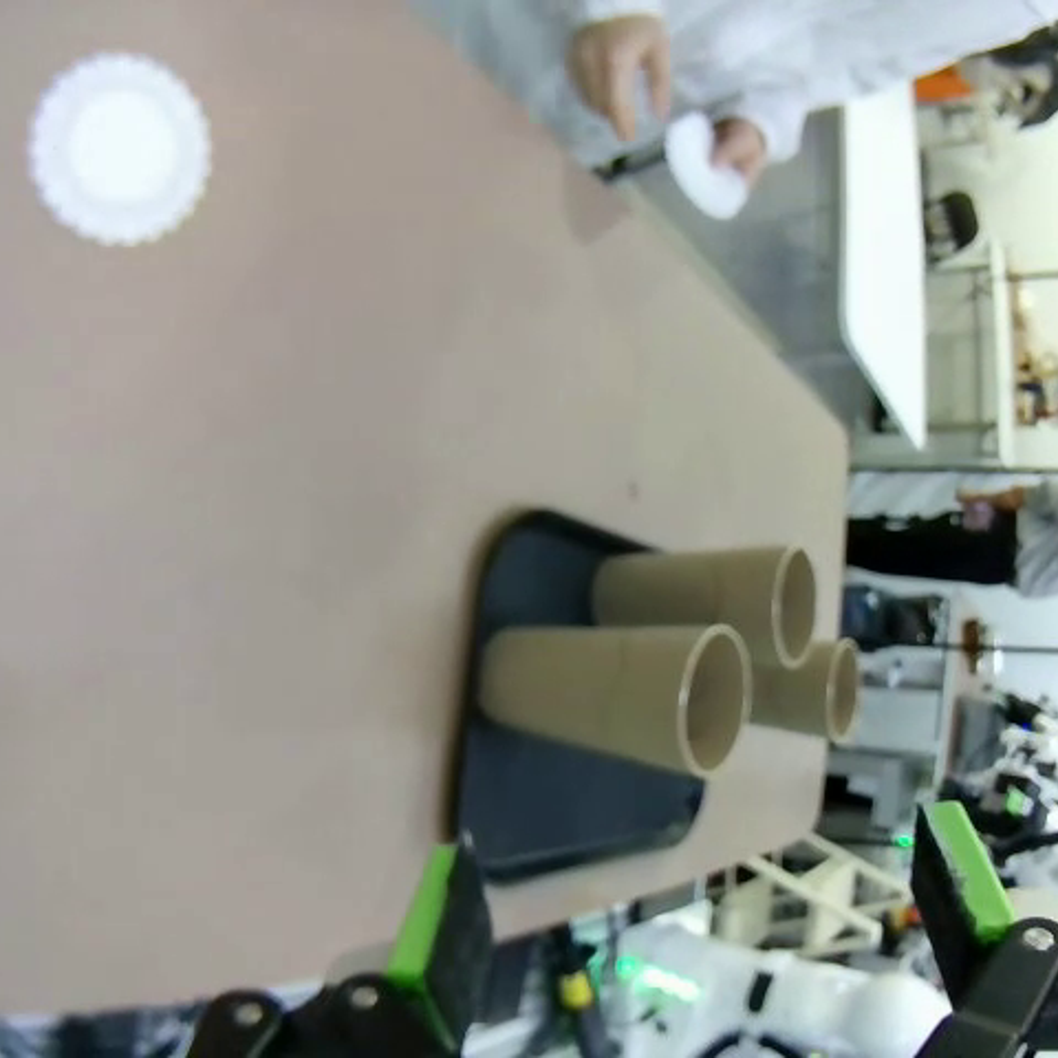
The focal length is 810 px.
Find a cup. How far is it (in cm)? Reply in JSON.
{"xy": [651, 695], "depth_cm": 43.7}
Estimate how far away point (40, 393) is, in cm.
27.5
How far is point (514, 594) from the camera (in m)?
0.545
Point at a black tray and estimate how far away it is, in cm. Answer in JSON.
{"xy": [543, 805], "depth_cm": 57.1}
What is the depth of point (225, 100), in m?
0.338
